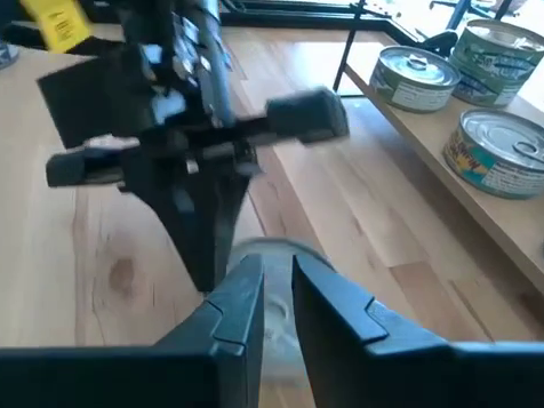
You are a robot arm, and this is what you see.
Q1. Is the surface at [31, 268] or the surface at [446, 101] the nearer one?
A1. Should be the surface at [31, 268].

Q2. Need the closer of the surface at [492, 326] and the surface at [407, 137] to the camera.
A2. It looks like the surface at [492, 326] is nearer.

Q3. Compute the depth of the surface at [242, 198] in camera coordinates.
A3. The camera is 25 centimeters from the surface at [242, 198].

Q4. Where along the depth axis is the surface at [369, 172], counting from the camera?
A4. I'd say 38 centimeters.

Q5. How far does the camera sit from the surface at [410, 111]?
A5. 39 centimeters, roughly.

